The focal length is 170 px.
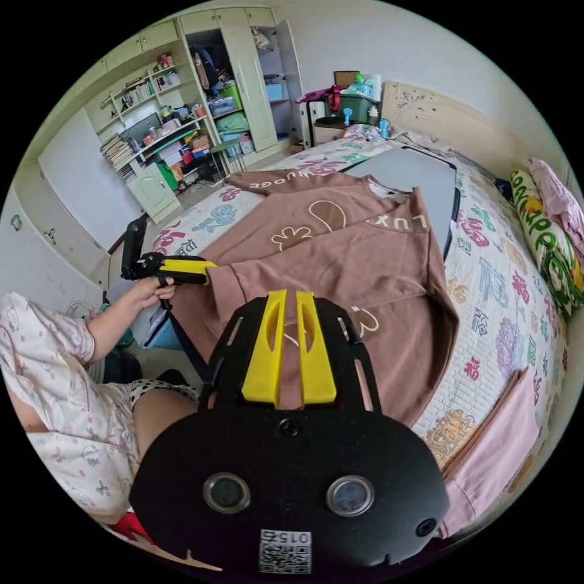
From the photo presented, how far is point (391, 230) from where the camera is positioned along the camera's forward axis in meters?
0.392

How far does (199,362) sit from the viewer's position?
337 mm

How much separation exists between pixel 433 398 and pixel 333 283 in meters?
0.316

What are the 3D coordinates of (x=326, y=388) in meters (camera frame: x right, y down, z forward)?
(0.013, 0.036, 0.062)

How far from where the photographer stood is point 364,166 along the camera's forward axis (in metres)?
0.639

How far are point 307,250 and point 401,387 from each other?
1.137 ft

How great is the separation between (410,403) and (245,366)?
0.324 m

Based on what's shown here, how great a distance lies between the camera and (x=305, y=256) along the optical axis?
38.9cm

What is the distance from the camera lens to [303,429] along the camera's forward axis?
44mm

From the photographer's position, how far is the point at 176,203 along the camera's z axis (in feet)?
5.844

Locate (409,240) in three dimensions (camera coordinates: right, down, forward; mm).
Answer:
(297, -145, 366)

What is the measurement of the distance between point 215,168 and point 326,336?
8.312 feet

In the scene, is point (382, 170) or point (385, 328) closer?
point (385, 328)

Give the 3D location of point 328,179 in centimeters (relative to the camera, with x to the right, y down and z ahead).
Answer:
(13.7, -45.2, 56.4)

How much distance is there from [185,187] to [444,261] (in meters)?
3.057

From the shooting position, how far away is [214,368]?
6.9cm

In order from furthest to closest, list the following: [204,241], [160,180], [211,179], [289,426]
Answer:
1. [211,179]
2. [160,180]
3. [204,241]
4. [289,426]

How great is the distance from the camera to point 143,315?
566 mm

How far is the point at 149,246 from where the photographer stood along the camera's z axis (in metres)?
1.588

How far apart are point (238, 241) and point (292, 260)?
0.185 m

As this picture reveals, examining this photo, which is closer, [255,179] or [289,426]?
[289,426]

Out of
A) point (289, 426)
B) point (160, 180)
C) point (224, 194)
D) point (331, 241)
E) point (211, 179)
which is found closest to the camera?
point (289, 426)

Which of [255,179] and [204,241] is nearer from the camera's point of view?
[204,241]
